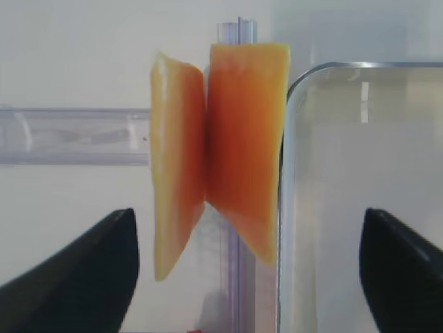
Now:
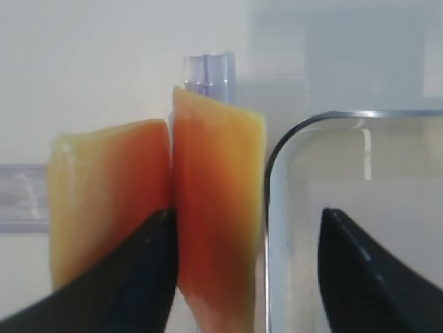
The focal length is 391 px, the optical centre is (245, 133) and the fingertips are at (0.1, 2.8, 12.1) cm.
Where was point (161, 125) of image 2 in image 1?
[201, 73]
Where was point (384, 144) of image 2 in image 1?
[377, 93]
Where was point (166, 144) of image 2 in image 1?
[203, 90]
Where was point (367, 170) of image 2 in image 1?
[363, 115]
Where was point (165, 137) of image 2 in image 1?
[203, 84]
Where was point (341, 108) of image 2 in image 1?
[340, 60]
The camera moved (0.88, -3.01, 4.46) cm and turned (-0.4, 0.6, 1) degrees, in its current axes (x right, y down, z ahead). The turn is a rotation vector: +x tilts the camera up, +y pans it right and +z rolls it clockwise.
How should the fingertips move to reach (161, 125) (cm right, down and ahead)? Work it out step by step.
Same point in image 1: (201, 73)
Lens distortion: small
With the camera's turn undone = (201, 73) rotated by (0.4, -0.6, -1) degrees = (196, 71)
Disparity in y = 71 − 125 = -54 px
Pixels from centre = 71 − 133 = -62 px
Depth = (focal length × move down − pixels from centre × move ahead) ÷ disparity = (391 × (-3.01) − (-62) × 4.46) ÷ (-54) = (-1176.91 − (-276.52)) ÷ (-54) = -900.39 ÷ (-54) = 16.7 cm
Right of the camera = (x − centre x) × depth ÷ focal length = (161 − 245) × 16.7 ÷ 391 = -3.6 cm
Down from the camera = (y − centre y) × depth ÷ focal length = (125 − 133) × 16.7 ÷ 391 = -0.3 cm
From the fingertips = (right, down, depth) − fingertips = (-3.6, -0.3, 16.7) − (0.1, 2.8, 12.1) = (-3.7, -3.1, 4.6) cm
Would the fingertips close on that exact spot? no
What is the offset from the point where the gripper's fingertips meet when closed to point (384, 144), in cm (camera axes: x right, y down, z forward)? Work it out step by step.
Same point in image 1: (377, 93)
Lens distortion: small
With the camera's turn undone = (377, 93) rotated by (0.4, -0.6, -1) degrees = (372, 88)
Disparity in y = 88 − 144 = -56 px
Pixels from centre = 88 − 133 = -45 px
Depth = (focal length × move down − pixels from centre × move ahead) ÷ disparity = (391 × (-3.01) − (-45) × 4.46) ÷ (-56) = (-1176.91 − (-200.7)) ÷ (-56) = -976.21 ÷ (-56) = 17.4 cm
Right of the camera = (x − centre x) × depth ÷ focal length = (384 − 245) × 17.4 ÷ 391 = 6.2 cm
Down from the camera = (y − centre y) × depth ÷ focal length = (144 − 133) × 17.4 ÷ 391 = 0.5 cm
From the fingertips = (right, down, depth) − fingertips = (6.2, 0.5, 17.4) − (0.1, 2.8, 12.1) = (6.1, -2.3, 5.3) cm
Would the fingertips close on that exact spot? no
